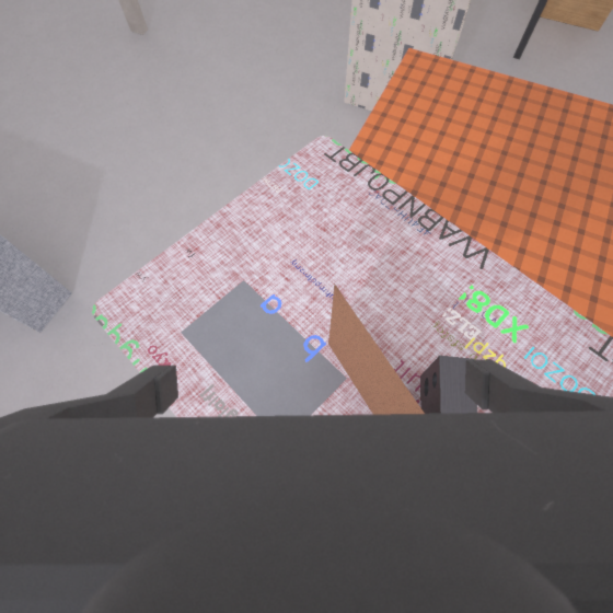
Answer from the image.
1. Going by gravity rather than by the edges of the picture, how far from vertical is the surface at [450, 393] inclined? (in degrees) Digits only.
90
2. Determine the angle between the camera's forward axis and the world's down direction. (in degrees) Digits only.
25
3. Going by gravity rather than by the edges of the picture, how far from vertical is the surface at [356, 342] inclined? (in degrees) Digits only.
0
